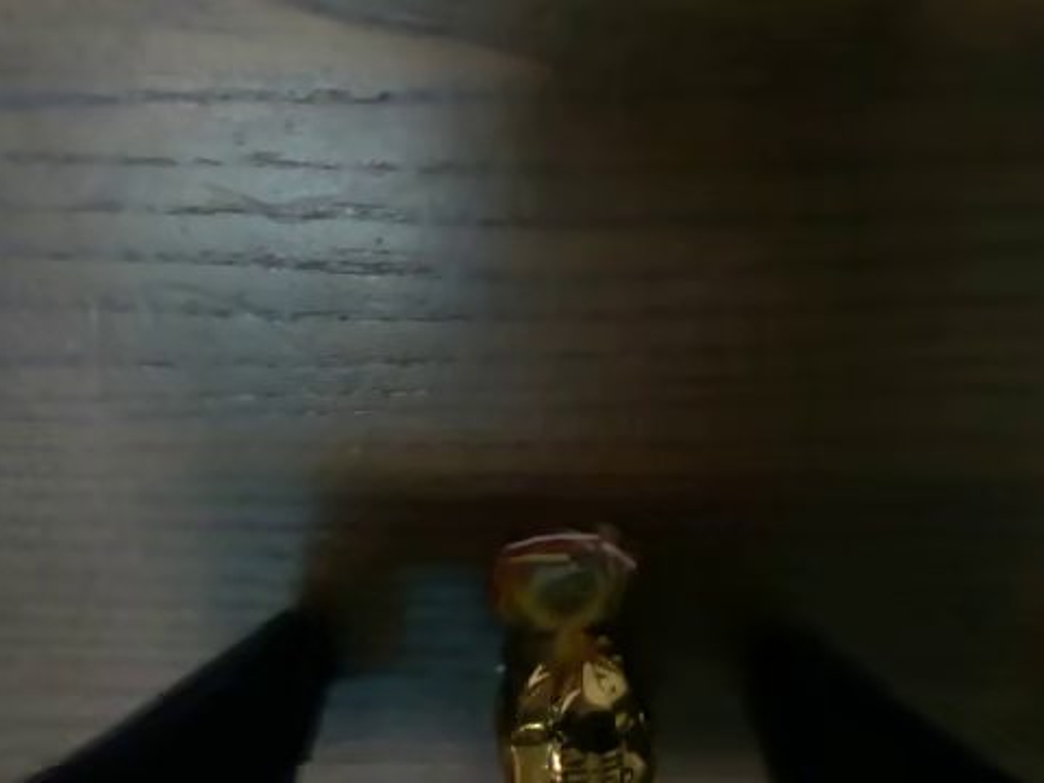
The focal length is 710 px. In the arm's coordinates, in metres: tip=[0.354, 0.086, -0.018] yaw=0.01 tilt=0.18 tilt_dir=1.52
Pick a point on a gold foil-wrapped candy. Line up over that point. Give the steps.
Gold foil-wrapped candy: at (568, 675)
Spot straight below the gripper: (544, 617)
Offset right in the picture ≈ 0.003 m
Offset up in the picture ≈ 0.001 m
Picture right, in the arm's axes = (cos(yaw), sin(yaw)) = (cos(0.01), sin(0.01)) = (1.000, 0.010)
Picture up, in the arm's axes = (-sin(yaw), cos(yaw)) = (-0.010, 1.000)
Move = offset right × picture right + offset up × picture up = 0.003 × (1.000, 0.010) + 0.001 × (-0.010, 1.000) = (0.003, 0.001) m
Target = tip + move = (0.354, 0.086) + (0.003, 0.001) = (0.357, 0.087) m
Distance to move = √(0.003² + 0.001²) = 0.003 m
Lined up before moving (within 0.02 m)? 0.003 < 0.02, so yes
